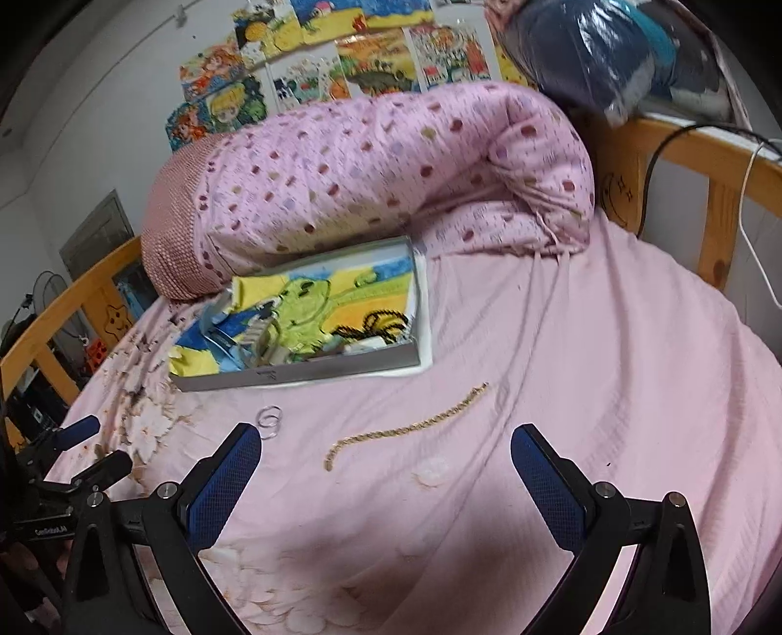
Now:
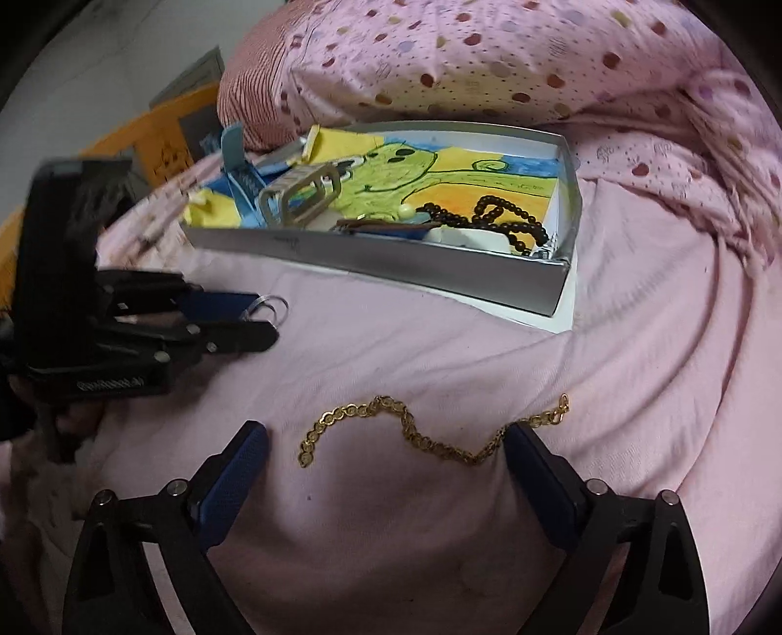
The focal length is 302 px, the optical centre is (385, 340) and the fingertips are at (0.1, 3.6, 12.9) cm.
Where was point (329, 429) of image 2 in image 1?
[336, 451]
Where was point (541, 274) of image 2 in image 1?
[404, 349]
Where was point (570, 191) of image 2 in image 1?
[416, 289]
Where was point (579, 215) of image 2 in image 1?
[422, 305]
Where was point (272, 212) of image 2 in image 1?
[249, 357]
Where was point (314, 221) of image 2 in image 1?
[273, 356]
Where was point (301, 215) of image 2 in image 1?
[265, 354]
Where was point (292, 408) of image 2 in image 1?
[312, 451]
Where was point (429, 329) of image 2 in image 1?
[361, 392]
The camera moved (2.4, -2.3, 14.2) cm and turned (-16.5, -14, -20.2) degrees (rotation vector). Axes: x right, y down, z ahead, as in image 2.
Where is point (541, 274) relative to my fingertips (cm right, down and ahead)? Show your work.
Same point in image 1: (404, 349)
Lens distortion: too large to triangulate
Depth: about 12.0 cm
Right of the camera: about 7.0 cm
Down from the camera: about -2.9 cm
Offset = (right, down, depth) - fingertips = (7.0, -2.9, 12.0) - (0.1, 3.6, 12.9) = (6.9, -6.5, -0.9) cm
Between the fingers? no
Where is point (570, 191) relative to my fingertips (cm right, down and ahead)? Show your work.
Same point in image 1: (416, 289)
Lens distortion: too large to triangulate
Depth: about 16.5 cm
Right of the camera: about 13.2 cm
Down from the camera: about -10.6 cm
Offset = (right, down, depth) - fingertips = (13.2, -10.6, 16.5) - (0.1, 3.6, 12.9) = (13.1, -14.2, 3.6) cm
Between the fingers? no
